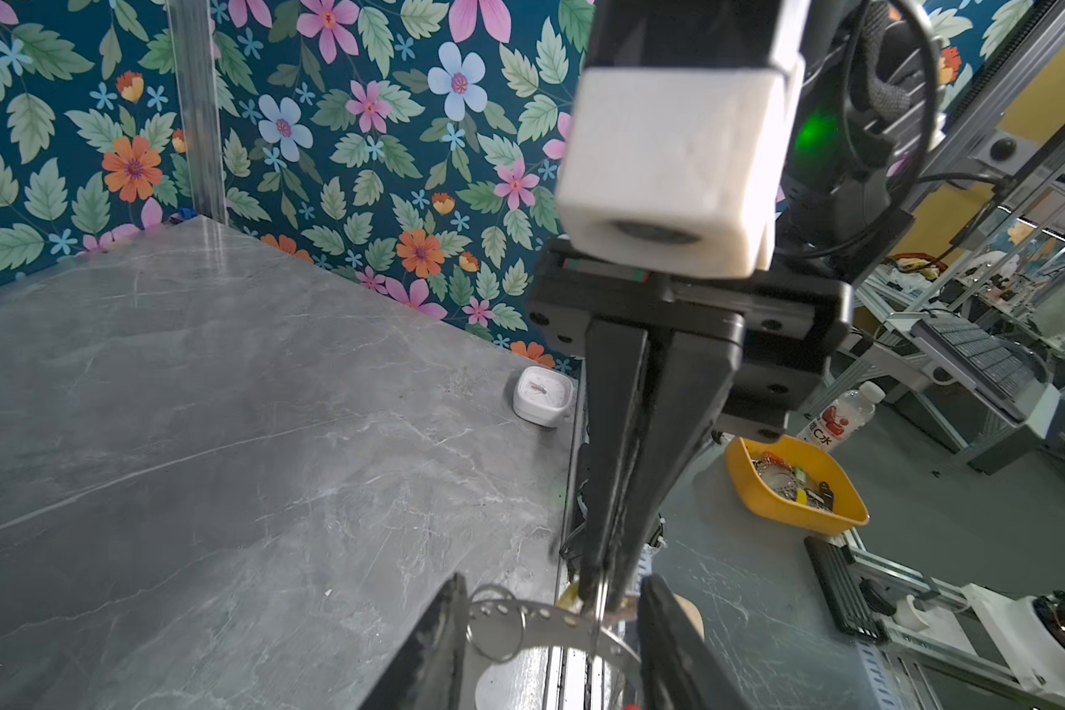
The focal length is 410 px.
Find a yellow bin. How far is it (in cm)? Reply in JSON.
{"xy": [801, 455], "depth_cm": 80.4}
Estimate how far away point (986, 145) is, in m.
0.533
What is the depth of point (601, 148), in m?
0.060
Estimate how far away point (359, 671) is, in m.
0.365
